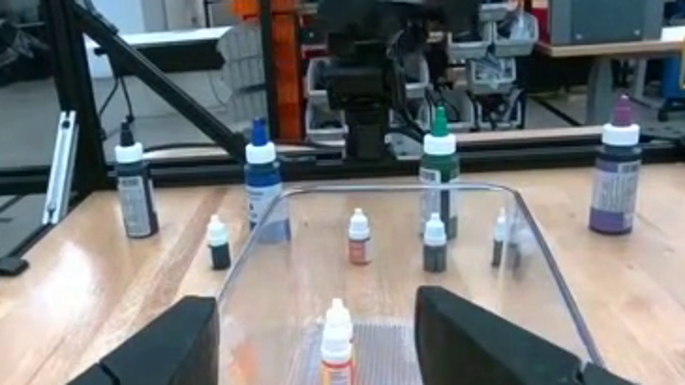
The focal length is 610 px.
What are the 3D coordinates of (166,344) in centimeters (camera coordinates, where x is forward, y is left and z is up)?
(7.6, 2.3, -2.0)

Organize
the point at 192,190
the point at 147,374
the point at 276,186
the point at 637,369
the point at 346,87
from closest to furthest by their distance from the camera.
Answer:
1. the point at 147,374
2. the point at 637,369
3. the point at 276,186
4. the point at 346,87
5. the point at 192,190

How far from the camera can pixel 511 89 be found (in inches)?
93.52

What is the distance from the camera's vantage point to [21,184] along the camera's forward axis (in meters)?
0.77

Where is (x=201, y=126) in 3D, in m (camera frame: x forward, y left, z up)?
(0.735, 0.174, 0.081)

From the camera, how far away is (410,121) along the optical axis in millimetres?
751

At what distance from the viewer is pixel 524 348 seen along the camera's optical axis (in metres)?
0.08

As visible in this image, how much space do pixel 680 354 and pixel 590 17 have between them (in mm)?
2095

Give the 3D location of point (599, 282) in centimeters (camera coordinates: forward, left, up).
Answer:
(49.8, -19.6, -7.0)

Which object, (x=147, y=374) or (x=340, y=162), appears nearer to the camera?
(x=147, y=374)

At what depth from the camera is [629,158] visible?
559 millimetres

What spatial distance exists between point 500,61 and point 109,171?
1837mm

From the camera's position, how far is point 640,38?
2253 millimetres

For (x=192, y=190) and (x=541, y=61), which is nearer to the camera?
(x=192, y=190)

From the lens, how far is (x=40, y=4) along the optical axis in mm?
668

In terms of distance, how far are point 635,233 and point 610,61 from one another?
2.29m

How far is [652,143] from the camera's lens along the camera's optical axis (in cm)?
77.5

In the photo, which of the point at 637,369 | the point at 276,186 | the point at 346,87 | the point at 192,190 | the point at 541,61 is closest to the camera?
the point at 637,369

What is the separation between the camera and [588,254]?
0.55 metres

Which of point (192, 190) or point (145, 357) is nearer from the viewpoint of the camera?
point (145, 357)

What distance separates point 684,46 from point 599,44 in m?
0.25

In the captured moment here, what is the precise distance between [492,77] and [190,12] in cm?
231.8

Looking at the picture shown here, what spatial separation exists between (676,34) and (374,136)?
6.328ft
